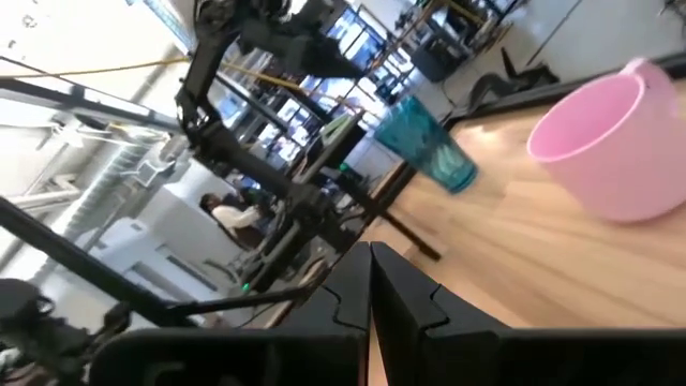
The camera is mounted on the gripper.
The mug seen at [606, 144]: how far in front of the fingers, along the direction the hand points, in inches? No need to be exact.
5
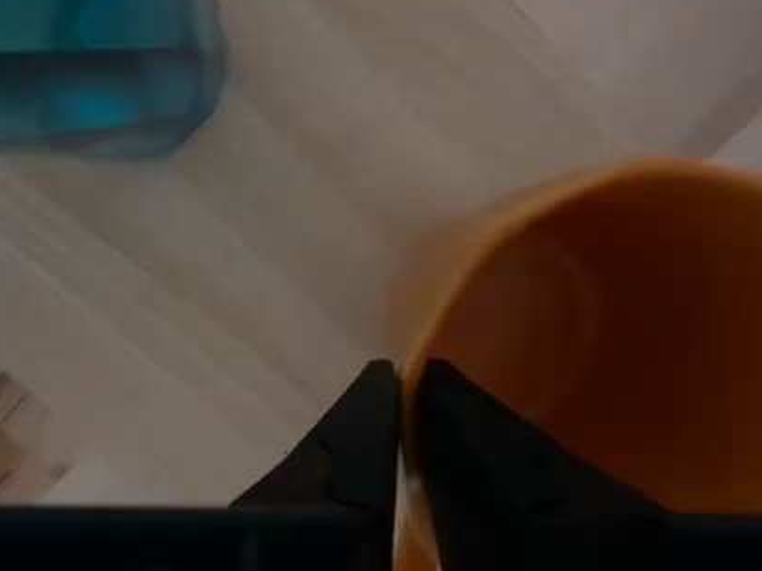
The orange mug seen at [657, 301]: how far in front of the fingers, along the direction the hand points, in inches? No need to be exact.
2
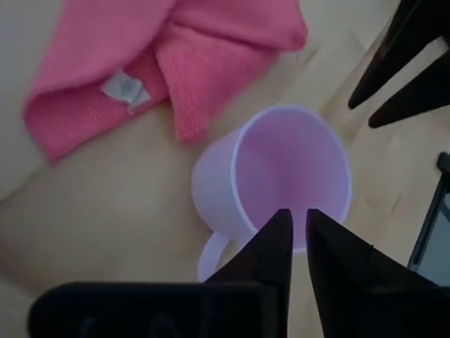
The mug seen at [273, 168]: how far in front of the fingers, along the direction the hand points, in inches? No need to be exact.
5
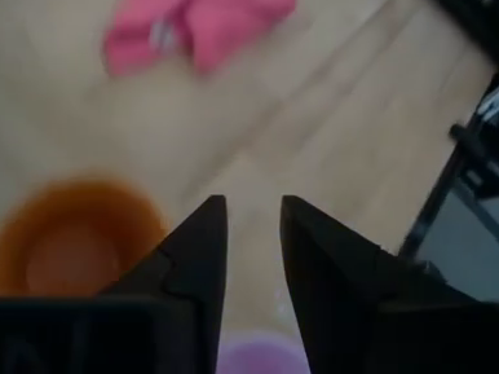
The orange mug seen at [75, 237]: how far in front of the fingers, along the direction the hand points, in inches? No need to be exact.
6
